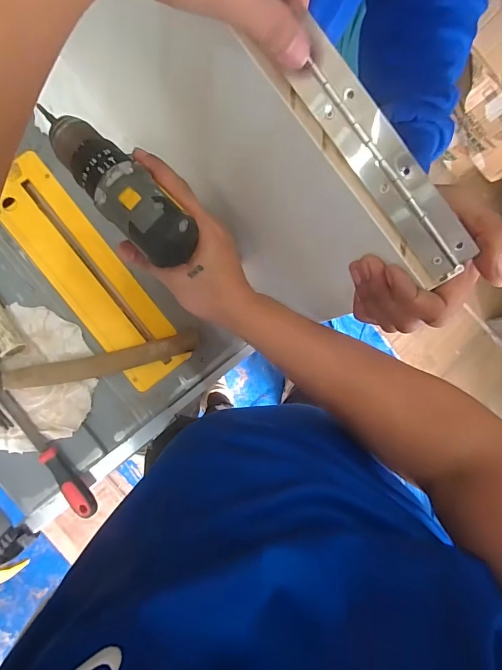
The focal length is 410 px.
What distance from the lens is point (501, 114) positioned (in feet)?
4.062

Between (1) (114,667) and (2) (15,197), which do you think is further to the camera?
(2) (15,197)

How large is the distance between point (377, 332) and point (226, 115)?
1273 millimetres

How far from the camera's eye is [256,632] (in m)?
0.207

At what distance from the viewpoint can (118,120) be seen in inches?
21.64

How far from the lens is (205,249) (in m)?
0.365

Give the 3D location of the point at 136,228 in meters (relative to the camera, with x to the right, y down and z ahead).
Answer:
(-0.093, -0.086, 0.323)

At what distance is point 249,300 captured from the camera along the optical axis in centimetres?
39.7

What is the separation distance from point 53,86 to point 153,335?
360 mm

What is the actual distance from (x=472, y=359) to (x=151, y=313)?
1402 millimetres

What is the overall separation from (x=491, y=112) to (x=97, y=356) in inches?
52.22

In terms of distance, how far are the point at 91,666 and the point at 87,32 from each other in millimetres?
658

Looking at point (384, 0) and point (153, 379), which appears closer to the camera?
point (384, 0)

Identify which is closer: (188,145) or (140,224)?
(140,224)

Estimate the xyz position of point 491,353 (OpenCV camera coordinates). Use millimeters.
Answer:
(882, 71, 1571)

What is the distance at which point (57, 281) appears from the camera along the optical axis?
0.542 meters

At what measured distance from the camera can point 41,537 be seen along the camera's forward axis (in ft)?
1.846

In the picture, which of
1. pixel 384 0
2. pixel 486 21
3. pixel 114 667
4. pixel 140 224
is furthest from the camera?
pixel 486 21

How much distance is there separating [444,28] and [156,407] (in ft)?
1.651

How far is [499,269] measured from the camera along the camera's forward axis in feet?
0.866

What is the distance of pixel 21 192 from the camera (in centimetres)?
53.5

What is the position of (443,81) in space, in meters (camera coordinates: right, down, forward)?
(0.147, -0.196, 0.329)

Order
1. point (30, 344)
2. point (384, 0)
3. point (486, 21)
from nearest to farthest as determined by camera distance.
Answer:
1. point (384, 0)
2. point (30, 344)
3. point (486, 21)
